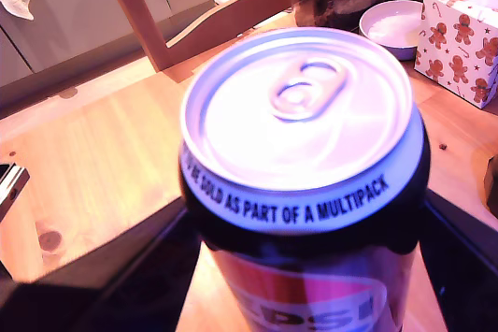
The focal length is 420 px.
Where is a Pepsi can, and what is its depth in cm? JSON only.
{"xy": [304, 161], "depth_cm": 8.1}
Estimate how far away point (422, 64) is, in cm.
58.5
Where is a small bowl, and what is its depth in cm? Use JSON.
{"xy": [391, 23], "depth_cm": 65.6}
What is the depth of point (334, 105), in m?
0.09
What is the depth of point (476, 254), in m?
0.09
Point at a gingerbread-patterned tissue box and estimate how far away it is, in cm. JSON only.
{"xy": [476, 49], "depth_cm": 49.5}
